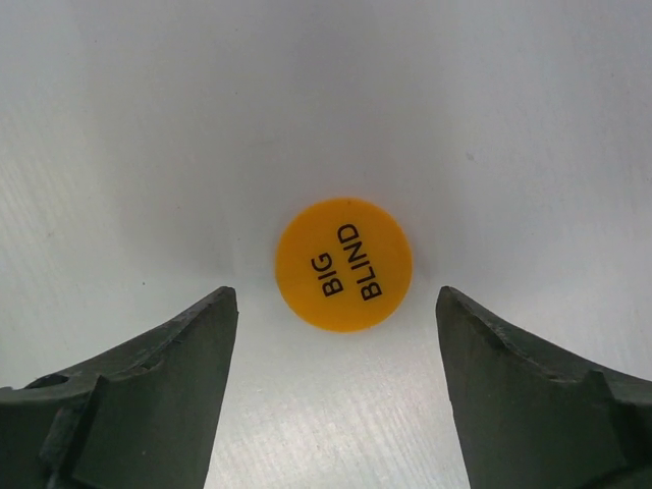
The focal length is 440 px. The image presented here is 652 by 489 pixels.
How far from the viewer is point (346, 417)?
0.17 meters

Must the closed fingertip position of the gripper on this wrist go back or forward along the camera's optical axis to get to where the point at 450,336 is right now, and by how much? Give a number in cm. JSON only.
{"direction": "back", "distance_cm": 2.1}

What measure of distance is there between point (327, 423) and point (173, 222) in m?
0.10

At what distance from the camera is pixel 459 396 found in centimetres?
11.9

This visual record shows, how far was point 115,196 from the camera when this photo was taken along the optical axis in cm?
15.7

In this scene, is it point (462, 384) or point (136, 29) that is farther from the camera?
point (136, 29)

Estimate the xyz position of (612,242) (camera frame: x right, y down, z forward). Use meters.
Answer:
(0.103, -0.001, 0.153)

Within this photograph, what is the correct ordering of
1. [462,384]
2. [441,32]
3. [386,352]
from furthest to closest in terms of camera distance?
[386,352]
[441,32]
[462,384]

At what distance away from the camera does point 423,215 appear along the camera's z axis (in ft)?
0.50

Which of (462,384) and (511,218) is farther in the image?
(511,218)

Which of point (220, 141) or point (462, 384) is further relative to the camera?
point (220, 141)

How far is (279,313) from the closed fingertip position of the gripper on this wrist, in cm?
2.6

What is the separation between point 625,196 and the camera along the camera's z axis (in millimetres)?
150

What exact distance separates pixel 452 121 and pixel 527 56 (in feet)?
0.10

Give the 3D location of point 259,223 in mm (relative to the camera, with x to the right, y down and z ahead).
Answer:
(-23, -7, 156)

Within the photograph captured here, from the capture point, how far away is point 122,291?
0.16 m

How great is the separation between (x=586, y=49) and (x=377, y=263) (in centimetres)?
10.0

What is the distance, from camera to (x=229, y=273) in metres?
0.16

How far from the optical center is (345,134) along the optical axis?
15.0 cm

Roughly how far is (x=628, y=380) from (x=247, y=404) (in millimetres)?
132

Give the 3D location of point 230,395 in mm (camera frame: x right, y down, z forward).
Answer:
(-36, 58, 168)

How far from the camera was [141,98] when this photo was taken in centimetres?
15.0

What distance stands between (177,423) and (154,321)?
78mm

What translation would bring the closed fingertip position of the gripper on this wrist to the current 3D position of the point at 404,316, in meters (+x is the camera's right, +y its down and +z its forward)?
(0.025, 0.009, 0.011)

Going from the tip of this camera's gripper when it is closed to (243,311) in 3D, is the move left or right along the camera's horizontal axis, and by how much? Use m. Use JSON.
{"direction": "left", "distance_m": 0.034}

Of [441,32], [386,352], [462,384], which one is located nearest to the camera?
[462,384]

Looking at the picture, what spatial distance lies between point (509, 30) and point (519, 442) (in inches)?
4.98
